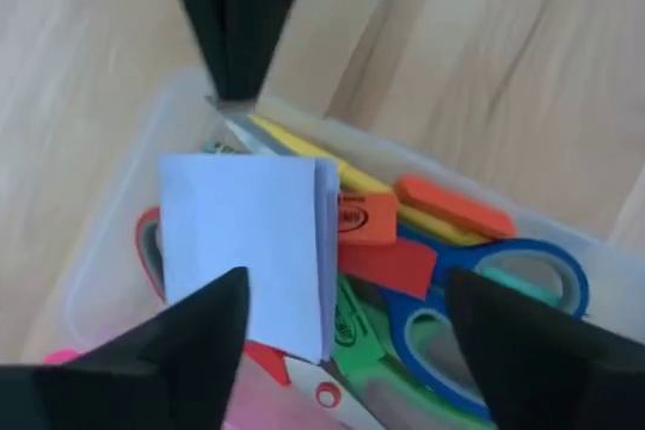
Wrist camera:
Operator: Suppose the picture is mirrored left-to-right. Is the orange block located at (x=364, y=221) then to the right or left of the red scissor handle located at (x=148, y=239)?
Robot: left
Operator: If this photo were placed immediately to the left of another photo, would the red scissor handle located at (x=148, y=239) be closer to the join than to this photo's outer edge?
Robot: no
